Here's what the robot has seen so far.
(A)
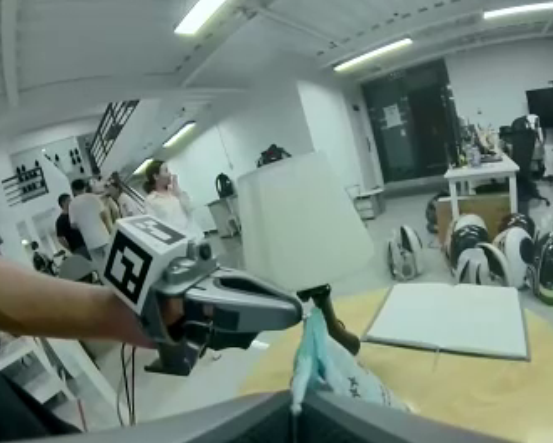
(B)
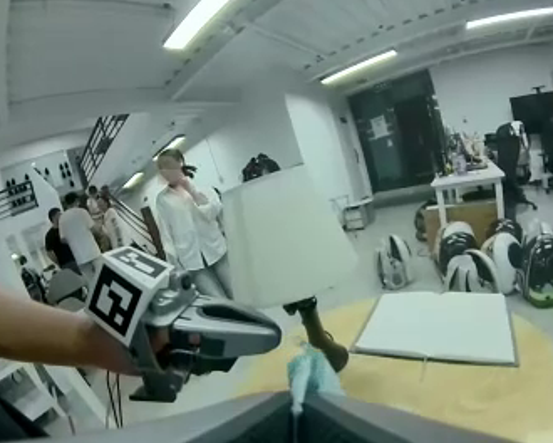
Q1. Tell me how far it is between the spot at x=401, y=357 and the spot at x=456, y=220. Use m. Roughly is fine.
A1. 2.2

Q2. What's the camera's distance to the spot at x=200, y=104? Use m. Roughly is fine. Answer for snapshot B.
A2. 4.0

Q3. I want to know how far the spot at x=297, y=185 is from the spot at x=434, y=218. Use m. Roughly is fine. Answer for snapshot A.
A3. 3.0

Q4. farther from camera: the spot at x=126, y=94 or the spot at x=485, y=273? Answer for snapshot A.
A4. spot at x=126, y=94

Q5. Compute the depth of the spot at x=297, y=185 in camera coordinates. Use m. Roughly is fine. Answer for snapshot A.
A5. 0.3

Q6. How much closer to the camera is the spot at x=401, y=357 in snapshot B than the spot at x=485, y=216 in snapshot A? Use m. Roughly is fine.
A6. 1.5

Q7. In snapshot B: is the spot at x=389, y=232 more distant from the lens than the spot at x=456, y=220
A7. Yep

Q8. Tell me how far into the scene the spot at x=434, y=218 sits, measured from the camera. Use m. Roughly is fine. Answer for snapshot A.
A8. 2.7

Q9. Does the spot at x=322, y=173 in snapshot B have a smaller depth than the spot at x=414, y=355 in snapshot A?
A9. Nope

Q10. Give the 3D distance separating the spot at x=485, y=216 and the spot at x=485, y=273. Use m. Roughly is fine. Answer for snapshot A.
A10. 1.0

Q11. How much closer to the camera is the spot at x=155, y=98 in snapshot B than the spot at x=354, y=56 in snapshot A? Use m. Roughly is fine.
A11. 0.5

